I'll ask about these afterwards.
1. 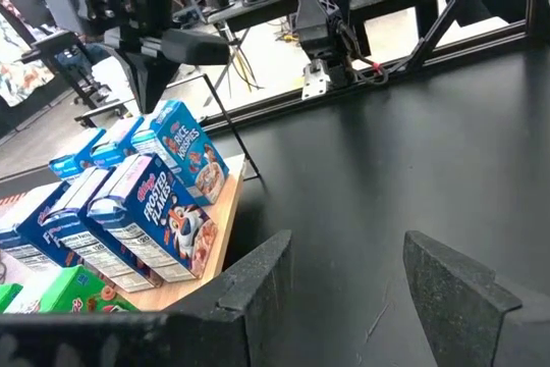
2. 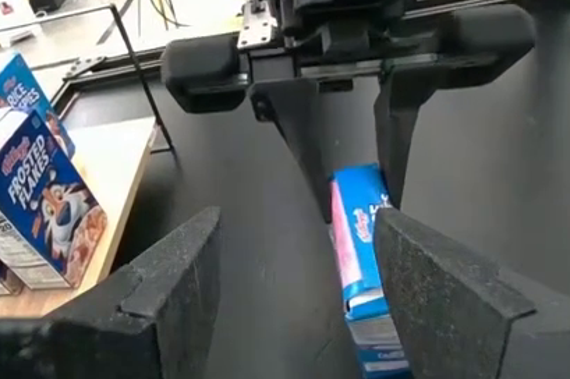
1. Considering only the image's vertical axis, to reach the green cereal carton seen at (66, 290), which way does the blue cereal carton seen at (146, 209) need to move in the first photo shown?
Down.
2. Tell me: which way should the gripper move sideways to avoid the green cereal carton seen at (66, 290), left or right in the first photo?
Right.
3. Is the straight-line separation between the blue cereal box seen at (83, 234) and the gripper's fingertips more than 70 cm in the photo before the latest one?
No.
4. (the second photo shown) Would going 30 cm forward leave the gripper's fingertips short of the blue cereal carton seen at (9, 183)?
No.
